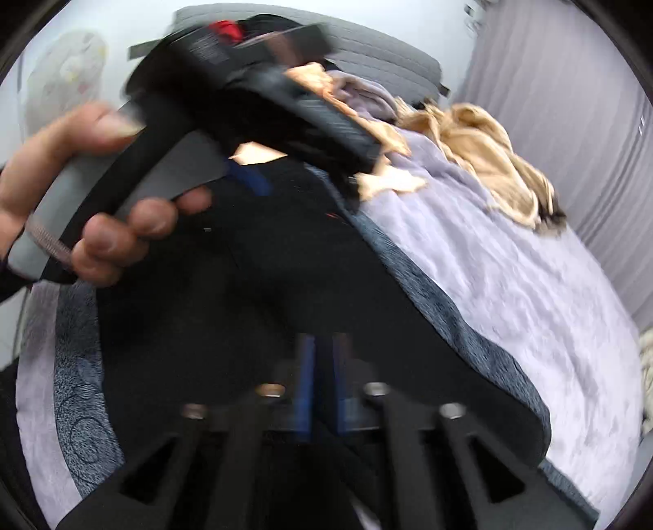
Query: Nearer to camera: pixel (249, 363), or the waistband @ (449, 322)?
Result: pixel (249, 363)
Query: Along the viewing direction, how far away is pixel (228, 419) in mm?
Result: 68 mm
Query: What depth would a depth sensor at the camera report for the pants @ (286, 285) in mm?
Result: 215 mm
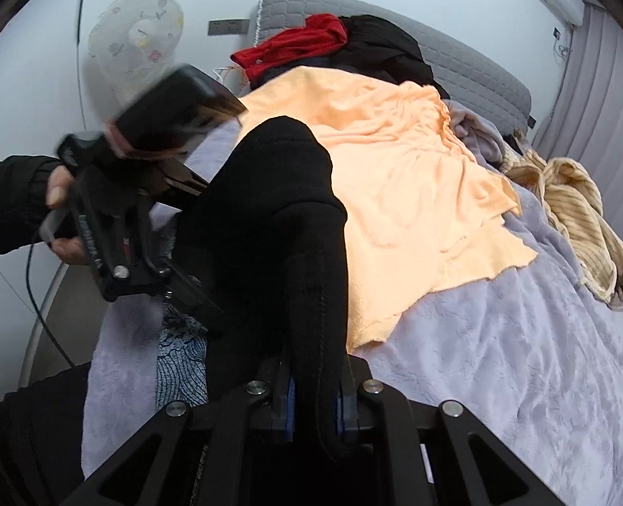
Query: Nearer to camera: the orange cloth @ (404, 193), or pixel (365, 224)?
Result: pixel (365, 224)
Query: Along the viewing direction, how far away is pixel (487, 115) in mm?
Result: 1035 mm
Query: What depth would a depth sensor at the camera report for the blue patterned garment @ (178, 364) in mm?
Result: 162 mm
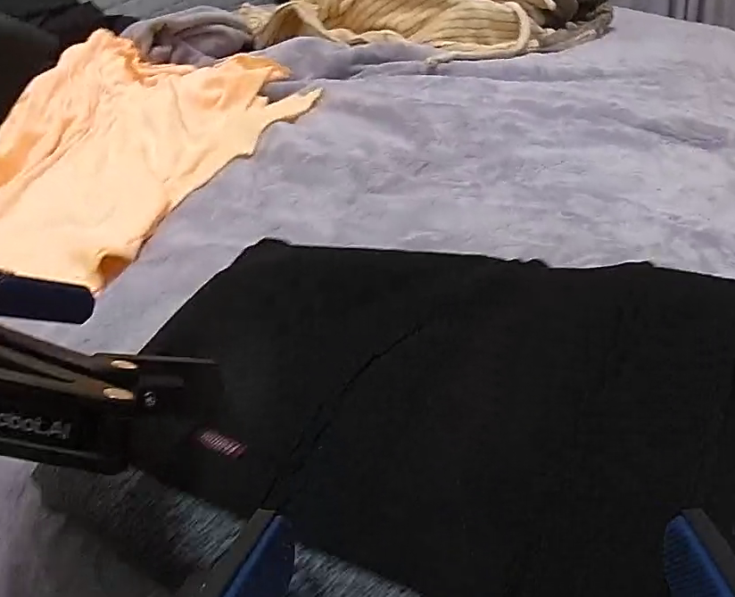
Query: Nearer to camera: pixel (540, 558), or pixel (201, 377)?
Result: pixel (540, 558)
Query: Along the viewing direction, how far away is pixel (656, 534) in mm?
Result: 127 mm
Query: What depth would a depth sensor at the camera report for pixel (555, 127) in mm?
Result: 523 mm
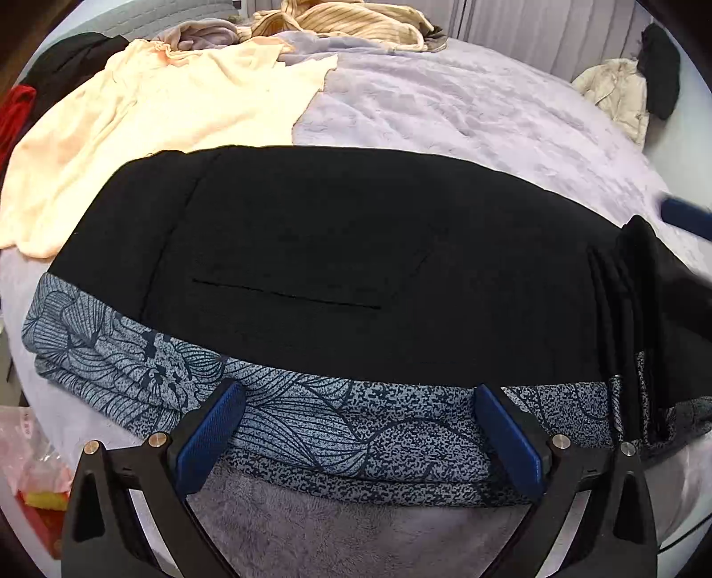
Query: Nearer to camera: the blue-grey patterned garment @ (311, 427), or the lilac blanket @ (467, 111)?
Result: the blue-grey patterned garment
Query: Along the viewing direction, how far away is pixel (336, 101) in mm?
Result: 260 mm
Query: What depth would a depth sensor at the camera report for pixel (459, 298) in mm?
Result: 117 mm
